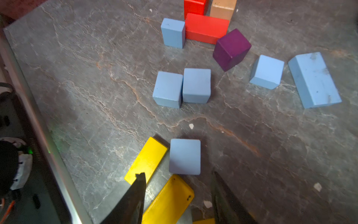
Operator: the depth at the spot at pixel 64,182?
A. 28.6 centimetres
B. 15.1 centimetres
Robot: B. 15.1 centimetres
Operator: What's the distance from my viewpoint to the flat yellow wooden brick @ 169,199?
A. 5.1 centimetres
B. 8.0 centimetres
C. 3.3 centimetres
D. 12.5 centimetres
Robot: D. 12.5 centimetres
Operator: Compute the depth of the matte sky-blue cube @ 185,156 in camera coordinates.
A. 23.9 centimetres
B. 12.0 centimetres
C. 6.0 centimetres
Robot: B. 12.0 centimetres
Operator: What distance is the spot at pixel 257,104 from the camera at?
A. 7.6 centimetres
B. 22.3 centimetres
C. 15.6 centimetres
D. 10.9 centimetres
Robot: C. 15.6 centimetres
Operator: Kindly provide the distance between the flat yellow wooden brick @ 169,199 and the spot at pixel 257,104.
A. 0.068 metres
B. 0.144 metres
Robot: B. 0.144 metres
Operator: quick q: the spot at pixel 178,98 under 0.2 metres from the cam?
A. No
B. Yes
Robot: B. Yes
